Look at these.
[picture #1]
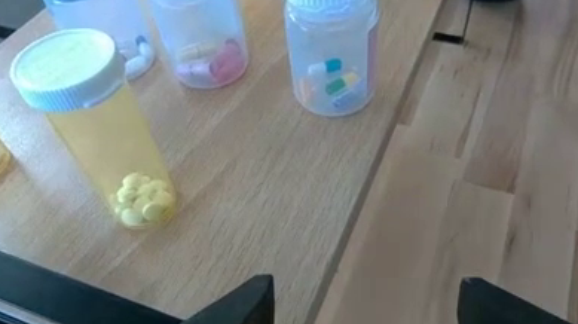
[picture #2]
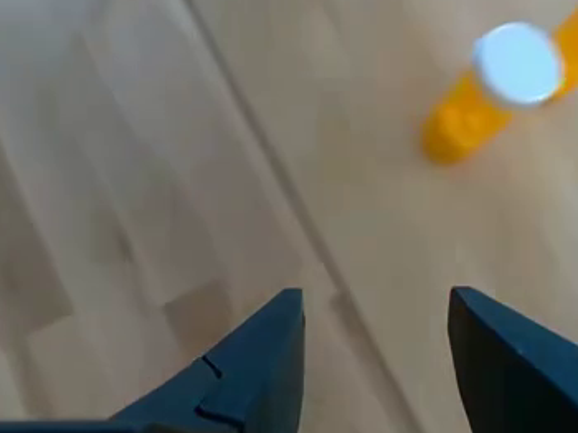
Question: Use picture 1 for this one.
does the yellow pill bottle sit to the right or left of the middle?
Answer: Left

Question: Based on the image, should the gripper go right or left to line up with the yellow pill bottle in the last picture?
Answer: Right

